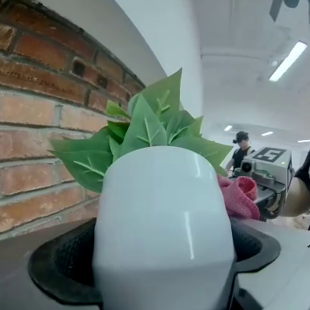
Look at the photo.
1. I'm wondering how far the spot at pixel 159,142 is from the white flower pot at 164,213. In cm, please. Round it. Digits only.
6
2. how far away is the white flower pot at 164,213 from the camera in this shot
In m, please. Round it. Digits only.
0.05
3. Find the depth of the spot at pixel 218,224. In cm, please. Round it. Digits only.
6
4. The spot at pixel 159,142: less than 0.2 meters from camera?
Yes
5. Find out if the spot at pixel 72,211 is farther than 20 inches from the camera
No
